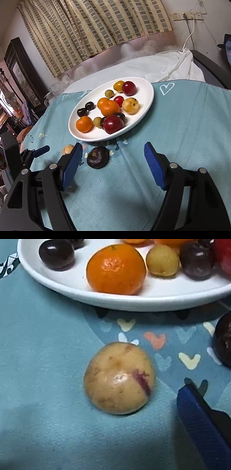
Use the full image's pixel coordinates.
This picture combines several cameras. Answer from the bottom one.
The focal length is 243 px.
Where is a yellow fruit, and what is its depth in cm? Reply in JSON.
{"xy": [119, 378], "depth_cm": 11.7}
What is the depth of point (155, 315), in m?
0.170
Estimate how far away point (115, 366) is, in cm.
12.1
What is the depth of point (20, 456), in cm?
12.0
